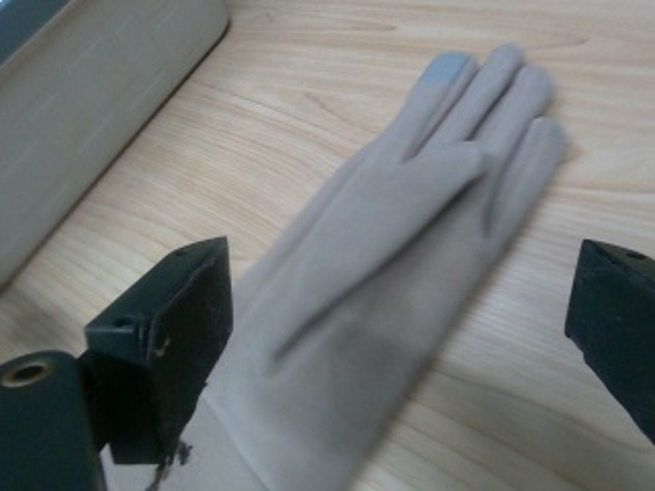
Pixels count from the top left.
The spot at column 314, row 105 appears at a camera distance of 0.236 m.
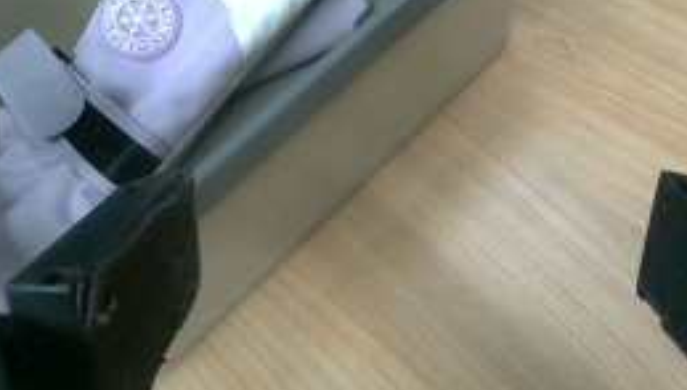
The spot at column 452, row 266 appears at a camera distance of 0.229 m.
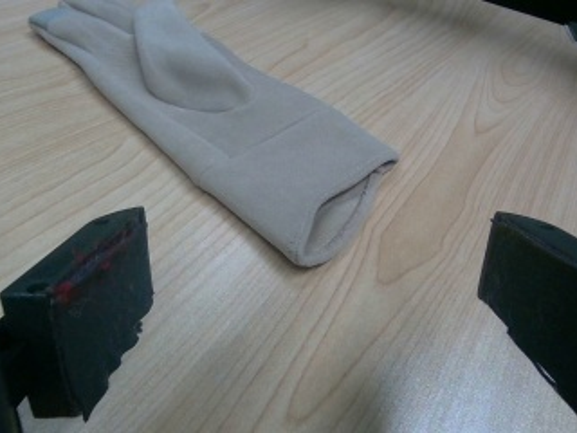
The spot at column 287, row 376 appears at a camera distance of 0.117 m.
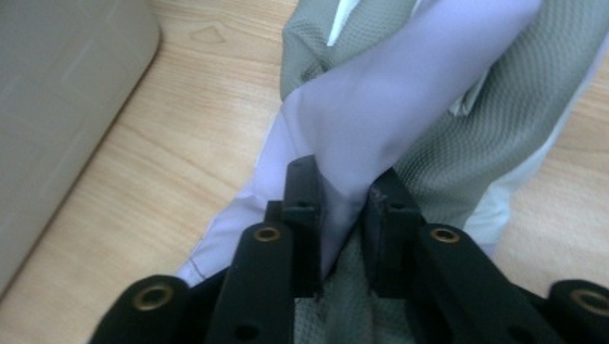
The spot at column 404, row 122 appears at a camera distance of 0.083 m.
